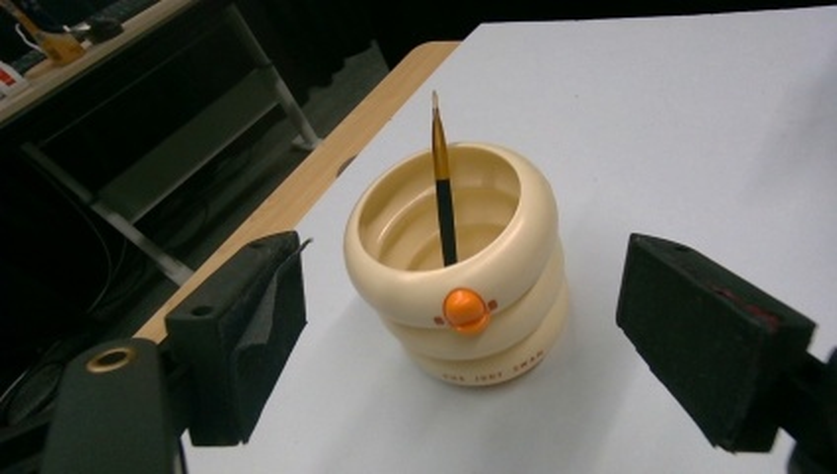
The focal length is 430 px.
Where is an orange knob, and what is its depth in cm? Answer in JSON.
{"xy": [466, 311], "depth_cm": 16.9}
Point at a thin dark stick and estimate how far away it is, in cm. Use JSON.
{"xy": [441, 145], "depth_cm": 20.9}
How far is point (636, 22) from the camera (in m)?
0.421
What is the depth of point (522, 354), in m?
0.214
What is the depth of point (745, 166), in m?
0.272
